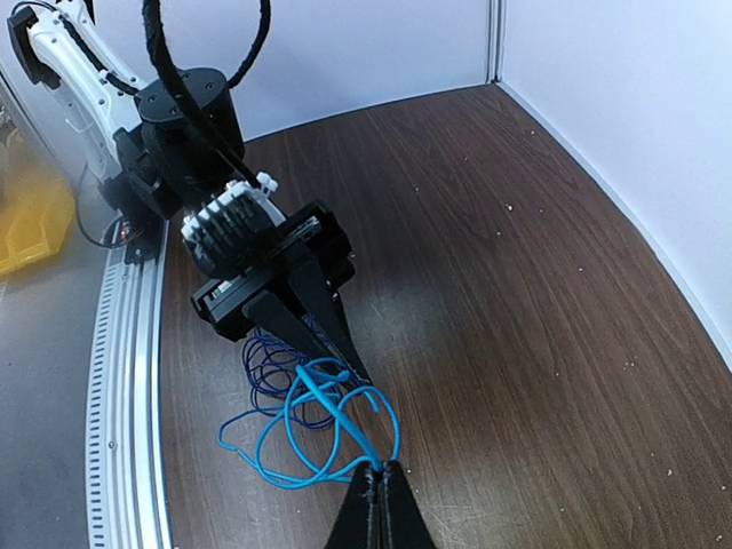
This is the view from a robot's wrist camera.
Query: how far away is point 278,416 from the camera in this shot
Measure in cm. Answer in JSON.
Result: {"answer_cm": 39.3}
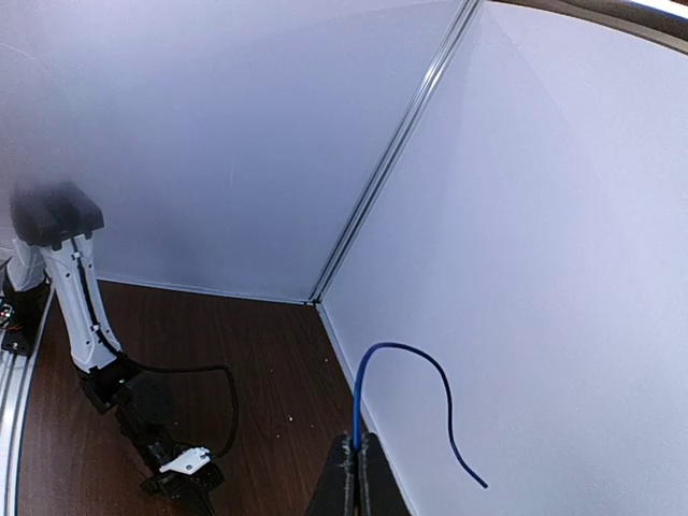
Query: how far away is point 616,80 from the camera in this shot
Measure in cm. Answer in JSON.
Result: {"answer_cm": 41.9}
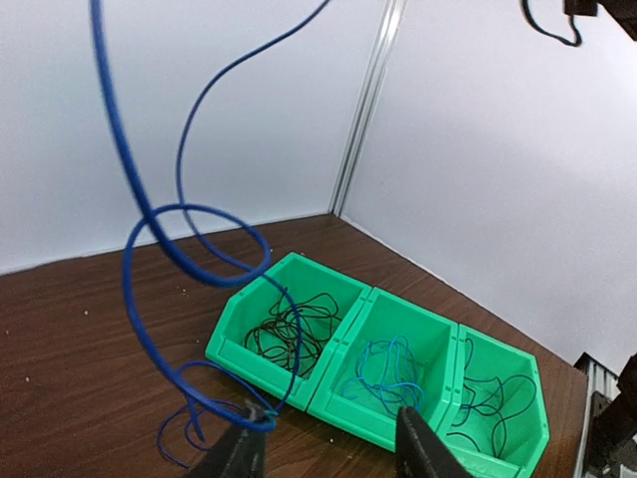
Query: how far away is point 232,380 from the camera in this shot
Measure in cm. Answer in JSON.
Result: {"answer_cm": 33.5}
